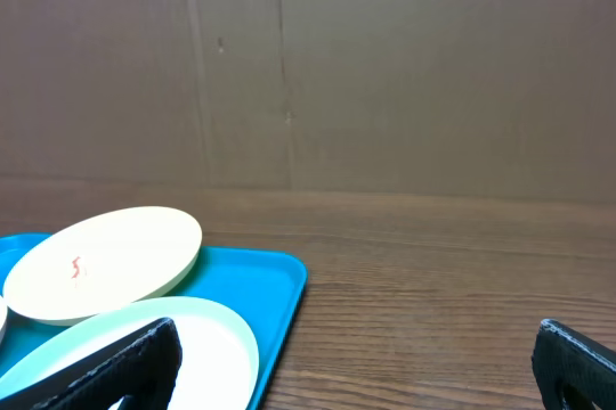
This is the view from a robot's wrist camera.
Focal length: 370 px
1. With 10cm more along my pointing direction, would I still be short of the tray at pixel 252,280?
yes
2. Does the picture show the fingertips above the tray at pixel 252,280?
no
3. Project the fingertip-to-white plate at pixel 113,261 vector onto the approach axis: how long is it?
28.3cm
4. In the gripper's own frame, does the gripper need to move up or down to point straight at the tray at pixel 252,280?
down
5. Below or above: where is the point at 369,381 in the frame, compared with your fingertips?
below
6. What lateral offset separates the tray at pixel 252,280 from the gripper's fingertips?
left: 11.4cm
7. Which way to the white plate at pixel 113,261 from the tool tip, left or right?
left
